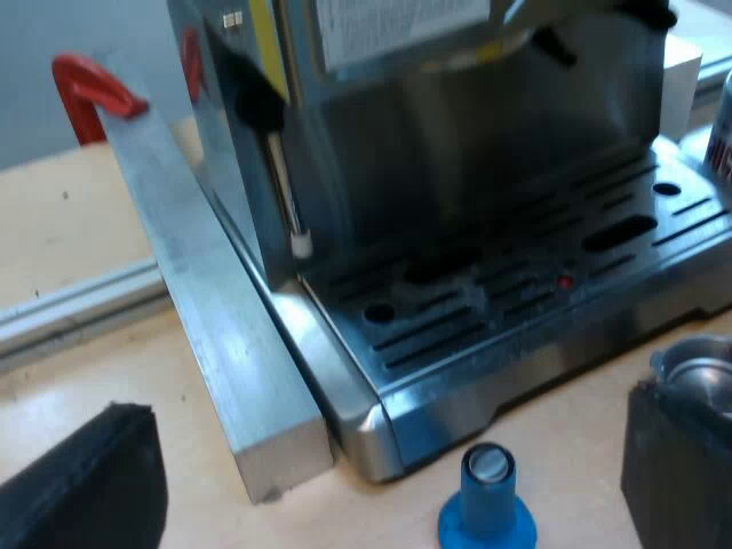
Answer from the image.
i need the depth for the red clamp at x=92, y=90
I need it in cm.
64.8 cm
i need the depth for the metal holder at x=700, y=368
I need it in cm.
40.8 cm
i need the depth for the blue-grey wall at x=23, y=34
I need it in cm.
90.1 cm
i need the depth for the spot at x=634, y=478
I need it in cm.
11.6 cm
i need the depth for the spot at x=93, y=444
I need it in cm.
9.9 cm
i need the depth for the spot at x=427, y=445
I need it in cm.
38.5 cm
